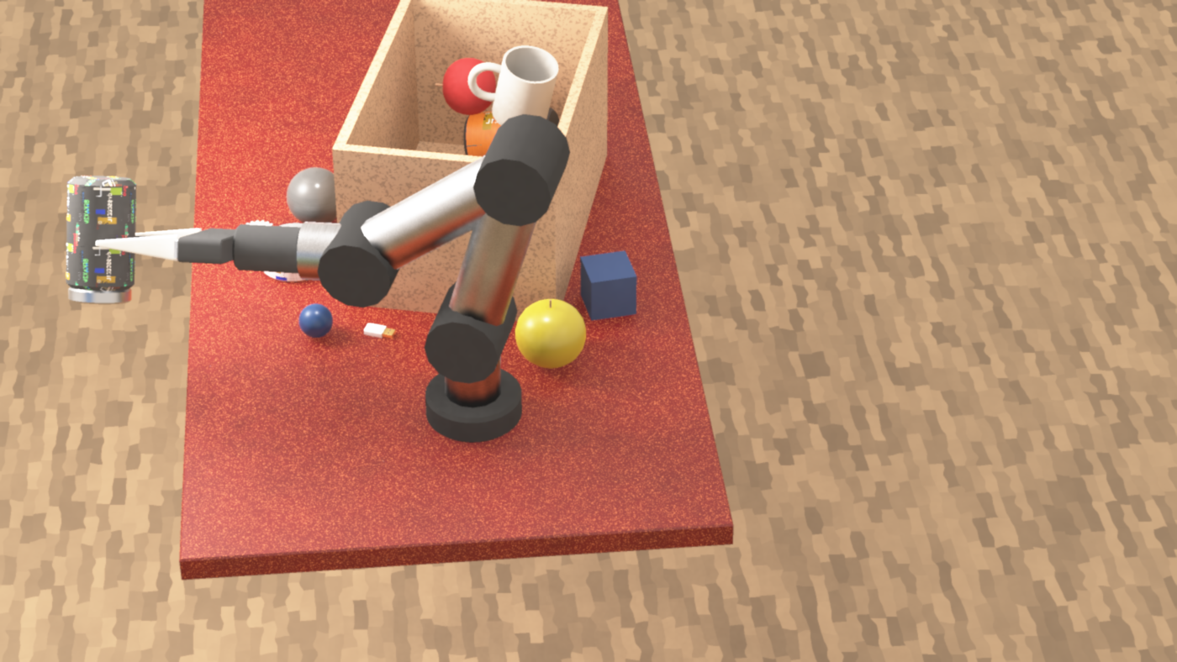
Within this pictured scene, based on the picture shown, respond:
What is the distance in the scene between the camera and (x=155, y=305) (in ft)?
14.615

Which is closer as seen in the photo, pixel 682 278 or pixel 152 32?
pixel 682 278

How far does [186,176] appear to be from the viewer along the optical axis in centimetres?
478.4

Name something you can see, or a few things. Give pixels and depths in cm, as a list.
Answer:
- jar [92, 223]: 284.6 cm
- plug [378, 331]: 303.2 cm

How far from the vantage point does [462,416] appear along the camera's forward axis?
285.9 cm

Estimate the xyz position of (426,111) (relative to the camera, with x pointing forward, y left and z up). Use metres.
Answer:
(3.347, 0.211, 0.286)

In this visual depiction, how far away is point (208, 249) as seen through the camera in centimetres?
280.1

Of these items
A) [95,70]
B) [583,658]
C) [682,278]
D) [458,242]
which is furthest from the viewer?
[95,70]

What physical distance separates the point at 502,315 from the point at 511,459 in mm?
166

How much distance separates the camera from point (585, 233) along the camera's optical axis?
3.209 metres

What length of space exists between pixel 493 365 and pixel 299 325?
0.320 m

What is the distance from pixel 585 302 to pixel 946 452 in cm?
122.3

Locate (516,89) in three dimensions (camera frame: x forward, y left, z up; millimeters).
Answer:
(3115, 87, 293)

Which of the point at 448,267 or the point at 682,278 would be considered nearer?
the point at 448,267

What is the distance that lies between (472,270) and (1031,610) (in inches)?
55.59

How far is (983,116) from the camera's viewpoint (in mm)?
4955

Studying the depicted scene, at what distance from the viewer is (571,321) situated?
2949mm

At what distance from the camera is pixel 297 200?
10.432 feet
